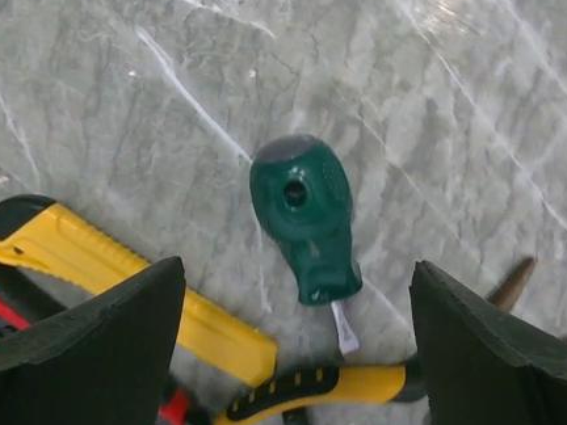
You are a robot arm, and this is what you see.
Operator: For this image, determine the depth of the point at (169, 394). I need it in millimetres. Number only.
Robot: 217
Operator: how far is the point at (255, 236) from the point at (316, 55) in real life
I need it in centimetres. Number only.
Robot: 7.3
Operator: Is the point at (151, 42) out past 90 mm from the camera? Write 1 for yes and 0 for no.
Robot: 1
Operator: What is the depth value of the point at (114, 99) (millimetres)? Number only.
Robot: 196
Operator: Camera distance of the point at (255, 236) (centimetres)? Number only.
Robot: 20.7
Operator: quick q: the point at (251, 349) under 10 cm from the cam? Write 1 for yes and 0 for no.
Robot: 0
